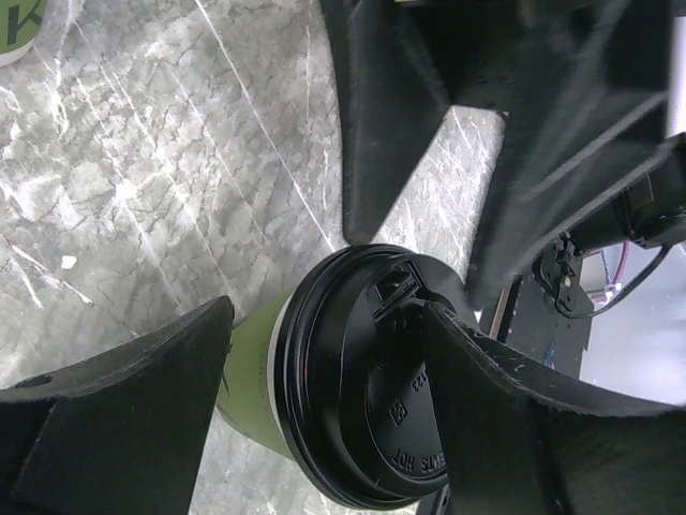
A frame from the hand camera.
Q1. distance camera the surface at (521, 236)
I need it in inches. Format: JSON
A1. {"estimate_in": 4.8}

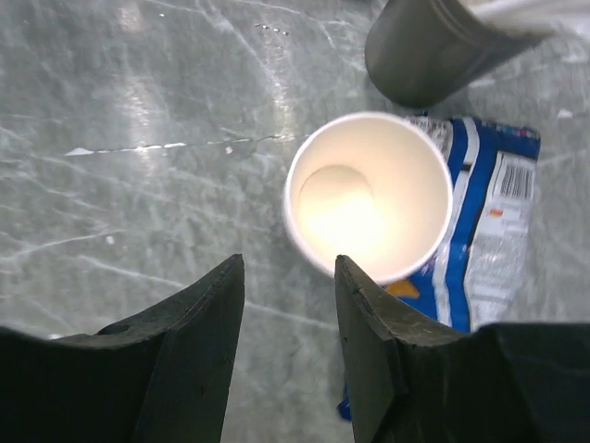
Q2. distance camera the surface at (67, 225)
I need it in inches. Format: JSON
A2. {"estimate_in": 13.7}

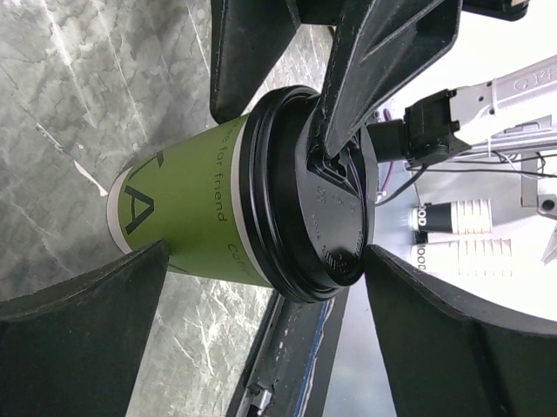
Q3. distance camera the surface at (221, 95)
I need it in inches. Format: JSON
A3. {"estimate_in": 6.0}

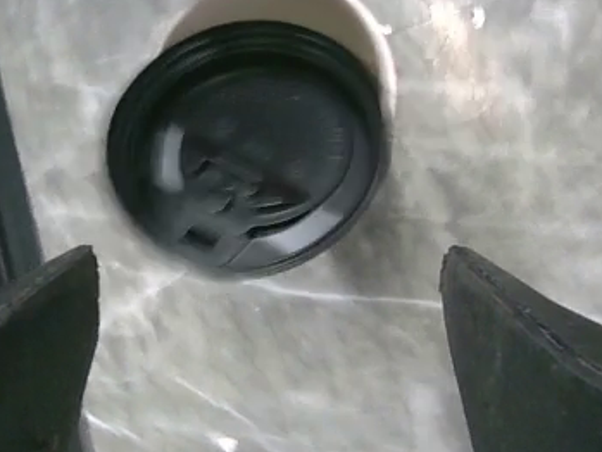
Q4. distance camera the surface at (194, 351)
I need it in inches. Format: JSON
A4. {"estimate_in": 13.8}

